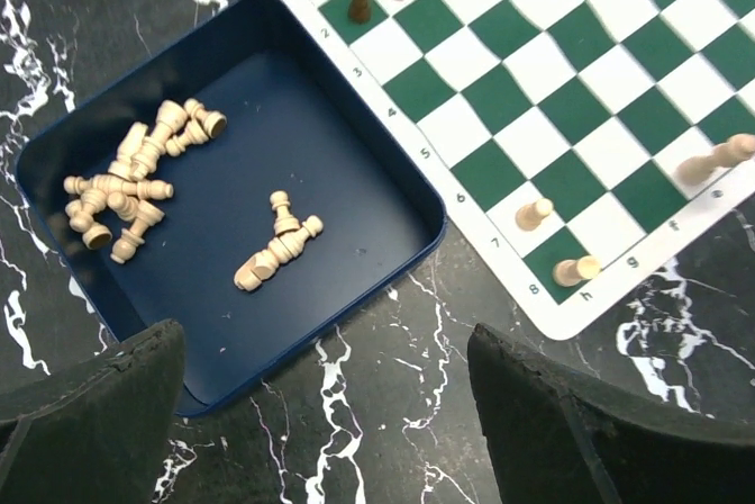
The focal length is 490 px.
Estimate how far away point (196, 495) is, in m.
0.295
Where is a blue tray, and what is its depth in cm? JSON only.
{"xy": [307, 145], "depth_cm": 32.1}
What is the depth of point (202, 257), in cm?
31.3
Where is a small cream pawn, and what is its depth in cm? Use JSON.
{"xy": [574, 270], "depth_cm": 29.0}
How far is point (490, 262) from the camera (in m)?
0.308
